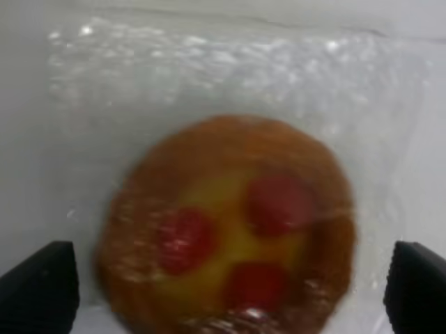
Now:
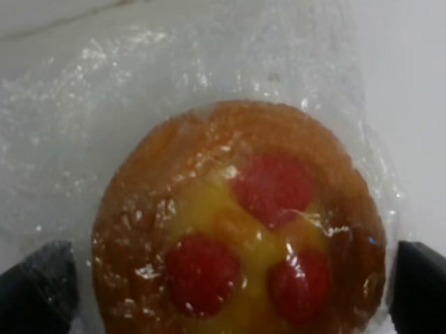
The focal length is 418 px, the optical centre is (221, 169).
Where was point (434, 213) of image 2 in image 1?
out of view
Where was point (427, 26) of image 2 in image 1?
out of view
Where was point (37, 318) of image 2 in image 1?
on the gripper
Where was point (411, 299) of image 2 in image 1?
on the gripper
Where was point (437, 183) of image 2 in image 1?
out of view
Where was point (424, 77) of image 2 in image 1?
out of view
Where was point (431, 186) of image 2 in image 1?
out of view
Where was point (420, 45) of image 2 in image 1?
out of view
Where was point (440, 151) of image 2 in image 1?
out of view
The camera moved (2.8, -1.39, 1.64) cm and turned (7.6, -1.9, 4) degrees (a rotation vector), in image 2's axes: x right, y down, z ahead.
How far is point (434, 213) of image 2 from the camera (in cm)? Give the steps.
In image 1: out of view, so can't triangulate
Estimated depth ≈ 13.8 cm
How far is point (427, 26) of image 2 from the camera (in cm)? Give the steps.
In image 1: out of view, so can't triangulate
Estimated depth ≈ 14.6 cm
